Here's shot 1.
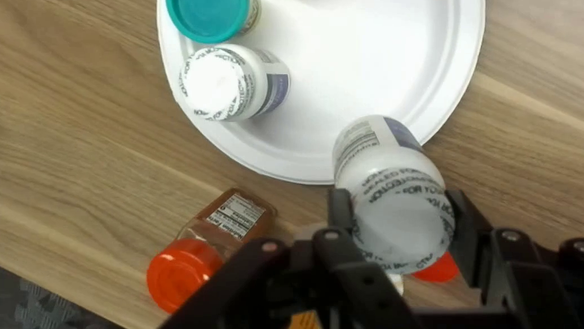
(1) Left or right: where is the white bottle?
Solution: right
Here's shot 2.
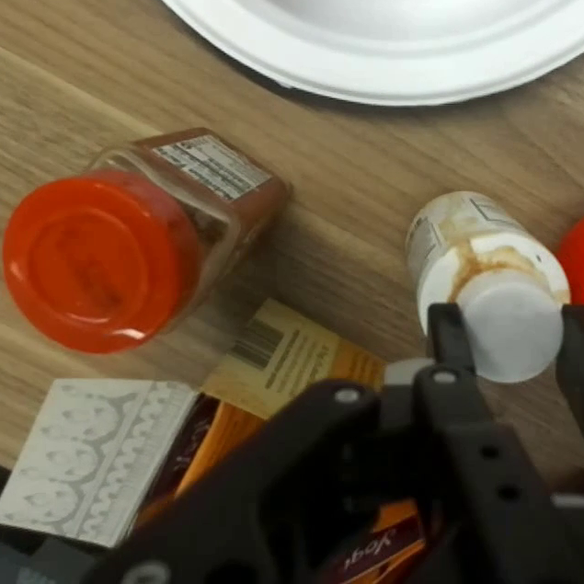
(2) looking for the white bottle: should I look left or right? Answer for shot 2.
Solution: right
